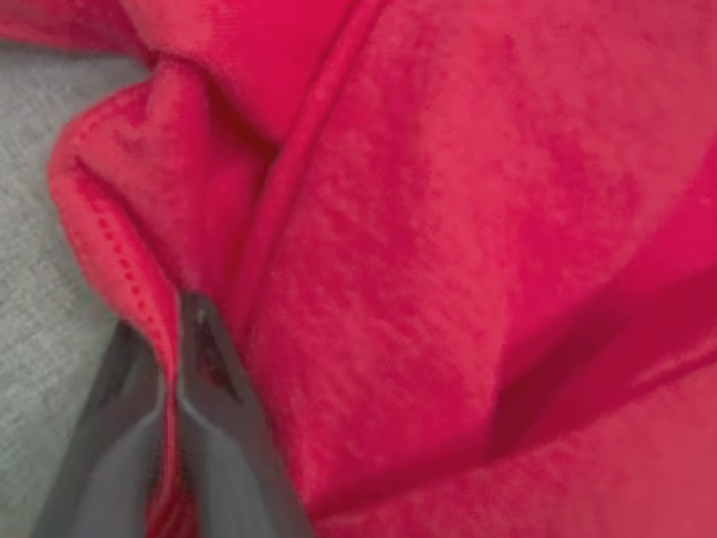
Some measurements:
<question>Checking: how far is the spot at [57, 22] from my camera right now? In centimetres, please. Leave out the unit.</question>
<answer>8.6</answer>
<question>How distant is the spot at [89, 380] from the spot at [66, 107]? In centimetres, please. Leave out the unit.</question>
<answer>4.4</answer>
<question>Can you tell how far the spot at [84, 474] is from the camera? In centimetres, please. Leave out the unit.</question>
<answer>6.3</answer>
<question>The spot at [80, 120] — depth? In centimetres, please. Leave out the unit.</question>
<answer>8.7</answer>
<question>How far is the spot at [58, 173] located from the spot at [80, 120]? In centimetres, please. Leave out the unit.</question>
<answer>0.9</answer>
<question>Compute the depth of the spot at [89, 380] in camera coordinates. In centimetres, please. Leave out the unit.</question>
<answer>8.2</answer>
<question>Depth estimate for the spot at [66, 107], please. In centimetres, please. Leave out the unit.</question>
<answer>8.9</answer>
